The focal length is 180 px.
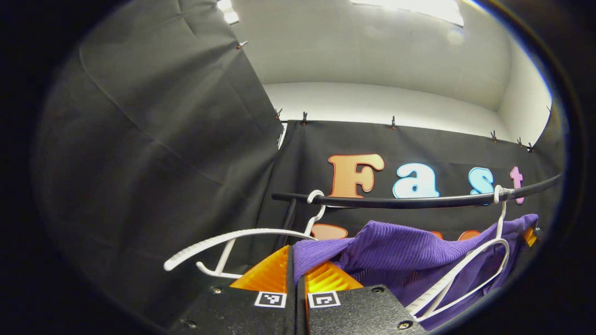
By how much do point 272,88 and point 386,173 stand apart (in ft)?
6.490

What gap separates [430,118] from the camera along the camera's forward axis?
58.01 inches

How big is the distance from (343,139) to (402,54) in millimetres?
1535

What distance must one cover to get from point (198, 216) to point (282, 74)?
85.70 inches

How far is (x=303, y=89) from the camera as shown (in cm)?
198.5

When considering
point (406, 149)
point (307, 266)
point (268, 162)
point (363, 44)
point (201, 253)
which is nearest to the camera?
point (307, 266)

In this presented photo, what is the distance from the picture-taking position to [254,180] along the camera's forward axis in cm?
86.3

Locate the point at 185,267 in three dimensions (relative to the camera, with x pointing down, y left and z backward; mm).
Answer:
(408, 397, -430)

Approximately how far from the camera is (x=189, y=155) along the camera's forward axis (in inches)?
19.97

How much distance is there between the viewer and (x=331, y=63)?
66.92 inches

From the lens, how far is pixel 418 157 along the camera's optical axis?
0.735 m

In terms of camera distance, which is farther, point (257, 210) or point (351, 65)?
point (351, 65)

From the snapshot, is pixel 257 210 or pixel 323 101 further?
pixel 323 101

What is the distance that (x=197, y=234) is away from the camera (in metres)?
0.522

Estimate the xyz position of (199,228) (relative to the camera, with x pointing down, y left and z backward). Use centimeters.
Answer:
(25.9, 35.8, -53.7)

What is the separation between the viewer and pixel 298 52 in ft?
5.304

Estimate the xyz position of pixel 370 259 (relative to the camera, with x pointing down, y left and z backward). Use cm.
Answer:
(8.5, -5.8, -11.6)

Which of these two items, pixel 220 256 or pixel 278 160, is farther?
pixel 278 160

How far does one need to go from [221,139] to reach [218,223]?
382mm

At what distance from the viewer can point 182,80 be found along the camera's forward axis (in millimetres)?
419

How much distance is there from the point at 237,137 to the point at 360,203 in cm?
63.9

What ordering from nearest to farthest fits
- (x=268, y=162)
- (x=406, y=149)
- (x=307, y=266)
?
(x=307, y=266), (x=406, y=149), (x=268, y=162)

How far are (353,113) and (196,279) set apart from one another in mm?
1964
